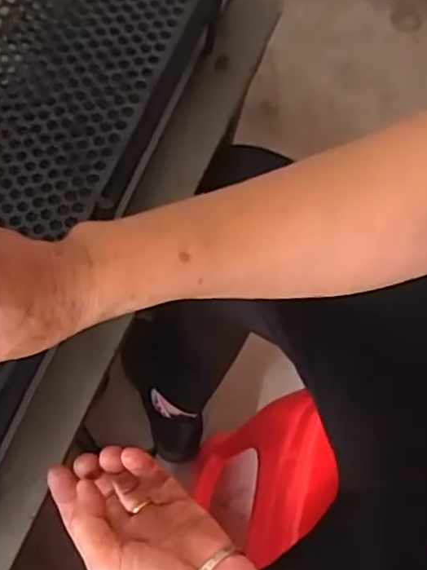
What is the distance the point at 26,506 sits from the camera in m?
0.388

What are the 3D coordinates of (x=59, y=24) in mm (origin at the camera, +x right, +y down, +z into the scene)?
(-116, -180, 484)

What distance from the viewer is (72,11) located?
1.613ft

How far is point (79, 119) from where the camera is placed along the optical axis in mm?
448

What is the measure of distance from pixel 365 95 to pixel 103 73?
3.529 feet

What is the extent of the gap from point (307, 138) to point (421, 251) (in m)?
1.032

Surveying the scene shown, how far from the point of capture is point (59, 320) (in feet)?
0.973

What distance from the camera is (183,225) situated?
0.325m

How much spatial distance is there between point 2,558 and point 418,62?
55.04 inches

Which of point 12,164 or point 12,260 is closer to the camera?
point 12,260

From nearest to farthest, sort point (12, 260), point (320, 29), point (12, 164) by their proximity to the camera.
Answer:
1. point (12, 260)
2. point (12, 164)
3. point (320, 29)

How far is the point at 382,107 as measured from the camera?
1.443m

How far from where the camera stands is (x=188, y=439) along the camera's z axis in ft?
2.998

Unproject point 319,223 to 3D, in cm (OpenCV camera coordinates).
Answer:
(5.0, -2.6, 32.9)

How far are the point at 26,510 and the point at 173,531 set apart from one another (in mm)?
132

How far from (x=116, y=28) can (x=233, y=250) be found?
247 millimetres

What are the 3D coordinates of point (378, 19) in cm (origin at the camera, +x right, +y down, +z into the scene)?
(33.0, -53.0, 153.0)

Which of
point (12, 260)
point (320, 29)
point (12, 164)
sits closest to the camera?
point (12, 260)

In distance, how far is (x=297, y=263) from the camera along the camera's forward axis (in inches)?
13.27

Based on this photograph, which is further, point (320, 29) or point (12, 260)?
point (320, 29)

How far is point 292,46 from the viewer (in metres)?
1.431

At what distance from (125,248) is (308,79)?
3.906 feet
